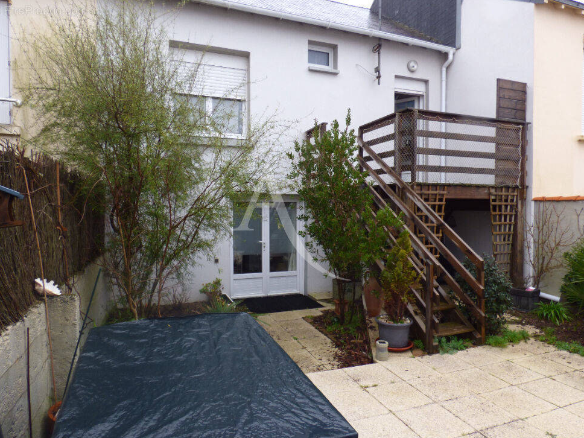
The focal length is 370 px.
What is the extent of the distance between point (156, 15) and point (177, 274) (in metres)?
3.93

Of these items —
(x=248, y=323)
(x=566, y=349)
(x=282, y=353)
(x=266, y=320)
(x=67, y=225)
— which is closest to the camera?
(x=282, y=353)

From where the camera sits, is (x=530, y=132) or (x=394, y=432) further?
(x=530, y=132)

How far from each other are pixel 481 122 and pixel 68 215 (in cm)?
592

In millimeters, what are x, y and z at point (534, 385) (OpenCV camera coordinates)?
(2330, 1596, 3507)

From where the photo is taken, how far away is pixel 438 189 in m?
5.55

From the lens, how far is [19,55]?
4971mm

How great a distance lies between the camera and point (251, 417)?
4.64ft

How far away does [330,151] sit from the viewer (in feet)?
15.8

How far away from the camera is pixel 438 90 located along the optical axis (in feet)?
25.9

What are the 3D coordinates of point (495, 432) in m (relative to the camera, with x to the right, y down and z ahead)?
(1.54, 1.62, 2.76)

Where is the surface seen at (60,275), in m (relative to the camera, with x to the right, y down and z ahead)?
(-1.95, 0.48, 3.07)

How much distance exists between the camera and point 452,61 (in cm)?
772

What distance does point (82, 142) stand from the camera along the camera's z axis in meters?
3.55

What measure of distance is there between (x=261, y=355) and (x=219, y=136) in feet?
9.79

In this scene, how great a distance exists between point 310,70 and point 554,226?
4.98 m

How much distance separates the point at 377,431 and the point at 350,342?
1916 mm

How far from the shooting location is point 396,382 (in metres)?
3.58

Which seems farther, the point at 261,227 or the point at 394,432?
the point at 261,227

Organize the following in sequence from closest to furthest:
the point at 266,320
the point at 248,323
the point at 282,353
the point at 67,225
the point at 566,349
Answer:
the point at 282,353 < the point at 248,323 < the point at 67,225 < the point at 566,349 < the point at 266,320

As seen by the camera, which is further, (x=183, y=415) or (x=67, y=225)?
(x=67, y=225)

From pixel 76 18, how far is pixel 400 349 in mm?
5908

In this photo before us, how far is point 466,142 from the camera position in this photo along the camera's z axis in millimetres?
6904
